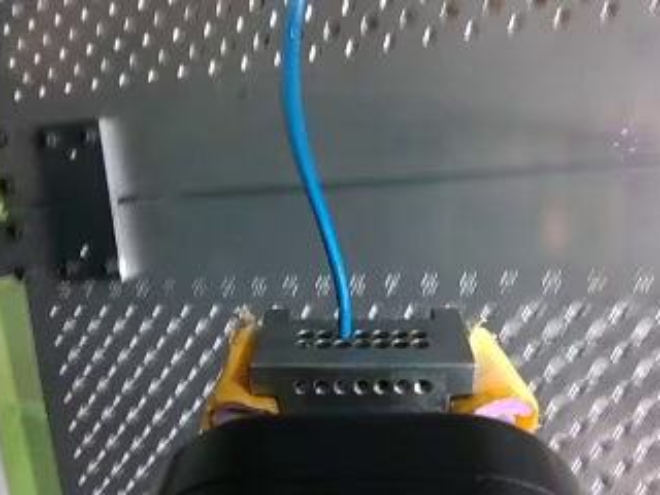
- Is it the case that the spot at pixel (465, 31) is closer to the camera than the spot at pixel (444, 384)? (Y/N)
- N
- If you stretched a string from the spot at pixel (133, 229) straight to the grey connector block at pixel (361, 351), how long would it be?
- 29.8 centimetres
- Depth reading at the grey connector block at pixel (361, 351)?
- 11.2 centimetres
- which is nearer, the spot at pixel (137, 465) or the spot at pixel (588, 227)
- The spot at pixel (588, 227)
- Camera-to-spot at pixel (442, 56) range?
- 30.0 centimetres
- What depth does the camera see the spot at pixel (364, 217) at?
- 32.7 centimetres
